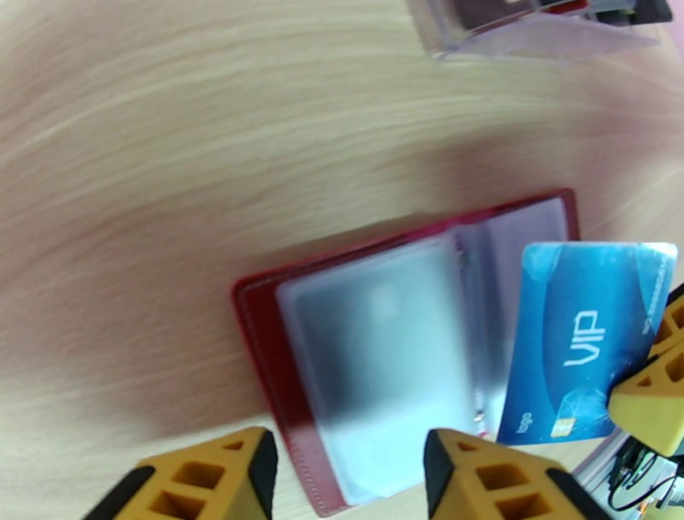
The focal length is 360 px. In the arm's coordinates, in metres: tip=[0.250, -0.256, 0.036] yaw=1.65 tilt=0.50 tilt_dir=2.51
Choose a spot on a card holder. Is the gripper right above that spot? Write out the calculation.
Card holder: at (379, 339)
Where the gripper would land: (328, 408)
Offset right in the picture ≈ 0.017 m
Offset up in the picture ≈ 0.023 m
Picture right, in the arm's axes = (cos(yaw), sin(yaw)) = (cos(1.65), sin(1.65)) = (-0.079, 0.997)
Picture up, in the arm's axes = (-sin(yaw), cos(yaw)) = (-0.997, -0.079)
Move = offset right × picture right + offset up × picture up = 0.017 × (-0.079, 0.997) + 0.023 × (-0.997, -0.079) = (-0.024, 0.015) m
Target = tip + move = (0.250, -0.256) + (-0.024, 0.015) = (0.226, -0.241) m
Distance to move = √((-0.024)² + 0.015²) = 0.028 m
Lined up (within 0.02 m)? 0.028 ≥ 0.02, so no
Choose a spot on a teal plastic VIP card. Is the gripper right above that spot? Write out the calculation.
Teal plastic VIP card: at (592, 298)
Where the gripper would land: (328, 408)
Offset right in the picture ≈ 0.073 m
Offset up in the picture ≈ 0.038 m
Picture right, in the arm's axes = (cos(yaw), sin(yaw)) = (cos(1.65), sin(1.65)) = (-0.079, 0.997)
Picture up, in the arm's axes = (-sin(yaw), cos(yaw)) = (-0.997, -0.079)
Move = offset right × picture right + offset up × picture up = 0.073 × (-0.079, 0.997) + 0.038 × (-0.997, -0.079) = (-0.044, 0.070) m
Target = tip + move = (0.250, -0.256) + (-0.044, 0.070) = (0.206, -0.186) m
Distance to move = √((-0.044)² + 0.070²) = 0.083 m
Lined up (within 0.02 m)? 0.083 ≥ 0.02, so no
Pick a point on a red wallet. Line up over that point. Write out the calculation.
Red wallet: at (260, 300)
Where the gripper would land: (328, 408)
Offset right in the picture ≈ -0.019 m
Offset up in the picture ≈ 0.037 m
Picture right, in the arm's axes = (cos(yaw), sin(yaw)) = (cos(1.65), sin(1.65)) = (-0.079, 0.997)
Picture up, in the arm's axes = (-sin(yaw), cos(yaw)) = (-0.997, -0.079)
Move = offset right × picture right + offset up × picture up = -0.019 × (-0.079, 0.997) + 0.037 × (-0.997, -0.079) = (-0.035, -0.022) m
Target = tip + move = (0.250, -0.256) + (-0.035, -0.022) = (0.215, -0.278) m
Distance to move = √((-0.035)² + (-0.022)²) = 0.041 m
Lined up to begin with (within 0.02 m)? 0.041 ≥ 0.02, so no
